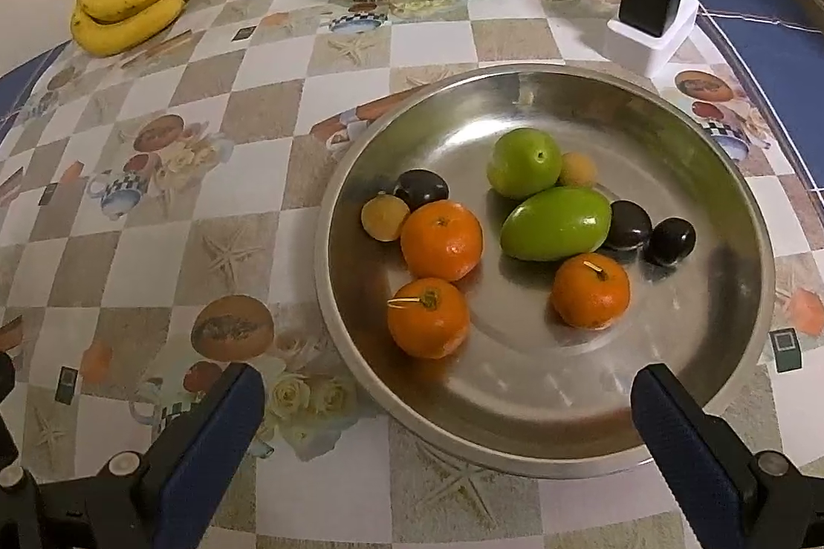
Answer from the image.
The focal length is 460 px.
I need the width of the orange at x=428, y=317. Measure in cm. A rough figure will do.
It measures about 4 cm.
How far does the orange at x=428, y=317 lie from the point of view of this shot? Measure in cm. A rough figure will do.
Roughly 19 cm.
